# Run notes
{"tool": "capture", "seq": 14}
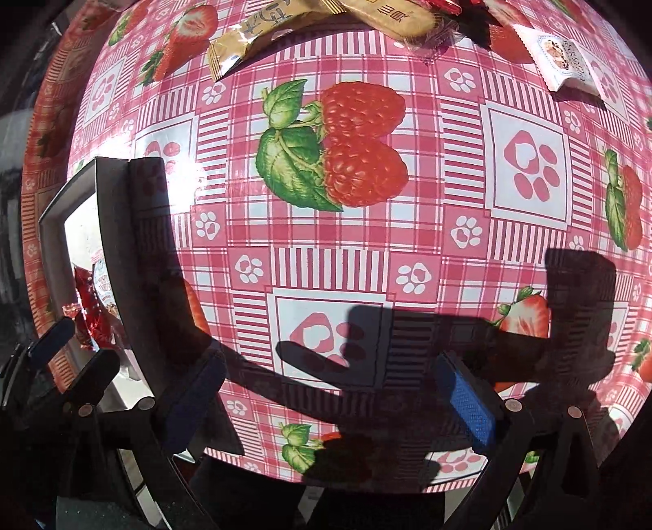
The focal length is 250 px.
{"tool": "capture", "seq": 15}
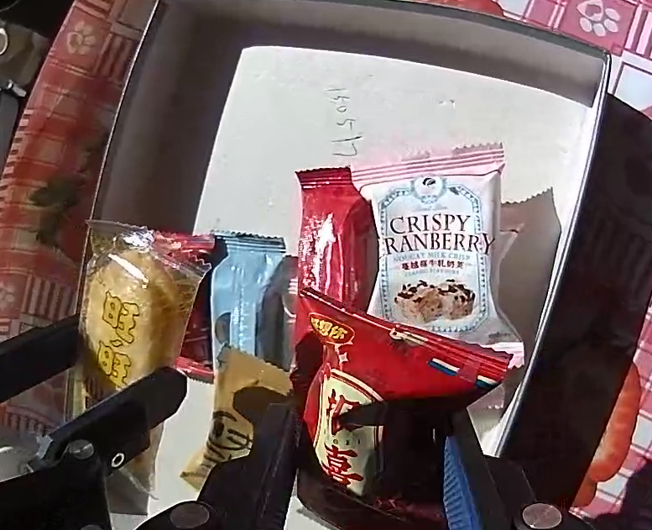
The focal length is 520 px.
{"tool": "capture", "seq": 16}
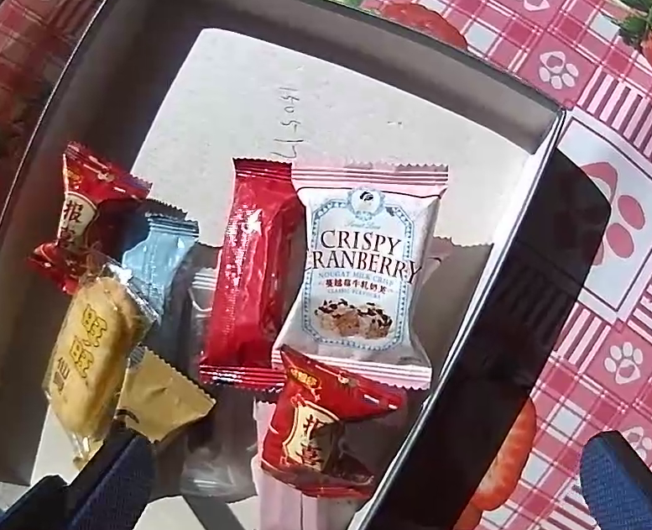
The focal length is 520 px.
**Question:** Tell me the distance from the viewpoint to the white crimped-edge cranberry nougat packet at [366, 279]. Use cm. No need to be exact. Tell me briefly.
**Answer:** It's about 19 cm away.

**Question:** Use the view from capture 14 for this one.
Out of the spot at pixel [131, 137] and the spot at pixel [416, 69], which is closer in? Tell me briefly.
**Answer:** The spot at pixel [416, 69] is closer.

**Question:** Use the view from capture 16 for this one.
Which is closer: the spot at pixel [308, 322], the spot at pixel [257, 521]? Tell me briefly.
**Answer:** The spot at pixel [308, 322] is in front.

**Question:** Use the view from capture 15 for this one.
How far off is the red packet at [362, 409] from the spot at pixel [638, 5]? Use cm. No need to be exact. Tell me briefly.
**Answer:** 23 cm

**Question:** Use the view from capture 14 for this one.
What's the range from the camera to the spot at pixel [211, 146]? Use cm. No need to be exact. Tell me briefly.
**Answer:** It's about 15 cm away.

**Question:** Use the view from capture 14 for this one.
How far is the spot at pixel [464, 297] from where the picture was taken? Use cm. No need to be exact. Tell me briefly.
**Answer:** Close to 15 cm.

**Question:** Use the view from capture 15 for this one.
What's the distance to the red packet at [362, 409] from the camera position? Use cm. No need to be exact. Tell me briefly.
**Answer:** 11 cm from the camera.

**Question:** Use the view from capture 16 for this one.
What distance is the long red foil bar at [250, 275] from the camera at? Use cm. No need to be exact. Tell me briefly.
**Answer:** The long red foil bar at [250, 275] sits about 22 cm away.

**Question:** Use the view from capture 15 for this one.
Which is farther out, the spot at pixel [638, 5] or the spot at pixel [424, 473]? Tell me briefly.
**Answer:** The more distant is the spot at pixel [638, 5].

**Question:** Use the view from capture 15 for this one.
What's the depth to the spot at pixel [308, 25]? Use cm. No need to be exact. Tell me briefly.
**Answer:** It's about 24 cm away.

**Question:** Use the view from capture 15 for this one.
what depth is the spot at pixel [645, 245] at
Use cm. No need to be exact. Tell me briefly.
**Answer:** Maybe 20 cm.

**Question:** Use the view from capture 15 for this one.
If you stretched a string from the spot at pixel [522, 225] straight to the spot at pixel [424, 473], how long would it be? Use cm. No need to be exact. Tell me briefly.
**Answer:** It comes to 14 cm.

